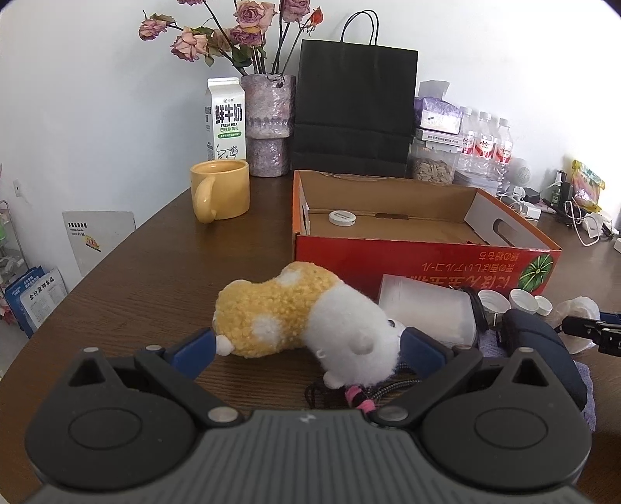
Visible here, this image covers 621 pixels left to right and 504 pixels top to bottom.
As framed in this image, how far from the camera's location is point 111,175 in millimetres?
773

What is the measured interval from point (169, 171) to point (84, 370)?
32.45 inches

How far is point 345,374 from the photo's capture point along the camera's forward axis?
0.162 m

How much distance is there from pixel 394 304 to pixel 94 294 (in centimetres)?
30.8

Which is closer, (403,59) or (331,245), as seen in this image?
(331,245)

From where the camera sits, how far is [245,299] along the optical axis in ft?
0.627

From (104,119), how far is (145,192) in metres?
0.298

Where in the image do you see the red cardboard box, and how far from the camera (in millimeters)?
(388, 264), 249 millimeters

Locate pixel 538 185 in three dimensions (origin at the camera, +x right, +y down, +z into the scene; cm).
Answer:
(70.5, -22.7, 66.3)

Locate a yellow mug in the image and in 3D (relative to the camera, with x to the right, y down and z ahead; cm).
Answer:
(221, 190), at (-12.7, -10.0, 40.3)

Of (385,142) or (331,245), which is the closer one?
(331,245)

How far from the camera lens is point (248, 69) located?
0.537 m

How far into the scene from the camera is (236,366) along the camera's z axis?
0.206m

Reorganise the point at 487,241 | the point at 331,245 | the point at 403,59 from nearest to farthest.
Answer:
the point at 331,245
the point at 487,241
the point at 403,59

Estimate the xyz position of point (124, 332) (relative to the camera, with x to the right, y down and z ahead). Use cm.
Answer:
(-16.8, 6.7, 22.0)

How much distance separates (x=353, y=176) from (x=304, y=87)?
0.269 m

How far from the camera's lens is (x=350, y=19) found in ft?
1.642

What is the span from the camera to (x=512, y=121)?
1.929 feet

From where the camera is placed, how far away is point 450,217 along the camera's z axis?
471 mm
